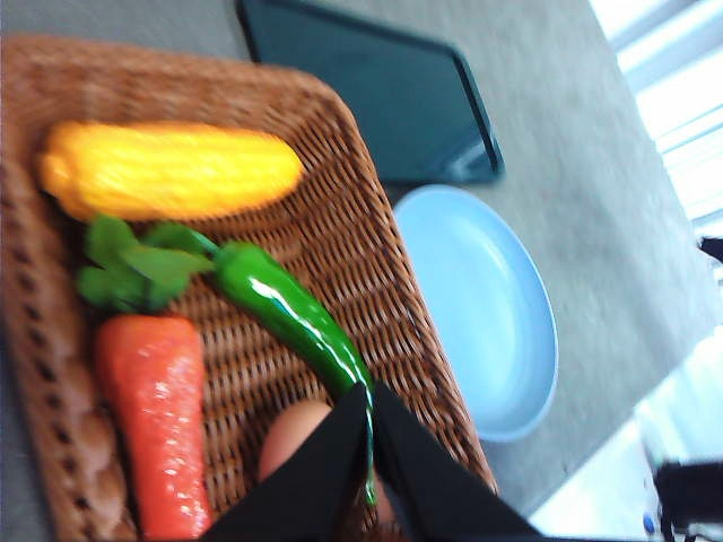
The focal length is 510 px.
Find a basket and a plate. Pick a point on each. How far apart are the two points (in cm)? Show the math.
Basket: pixel (332, 234), depth ≈ 32.0 cm
Plate: pixel (480, 282), depth ≈ 45.2 cm
Gap across the image ≈ 12.4 cm
Depth gap = 45.2 - 32.0 = 13.2 cm
Total distance = √(gap across the image² + depth gap²) = √(12.4² + 13.2²) = 18.1 cm
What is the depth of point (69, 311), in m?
0.209
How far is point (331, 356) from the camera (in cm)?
28.0
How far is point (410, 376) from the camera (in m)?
0.299
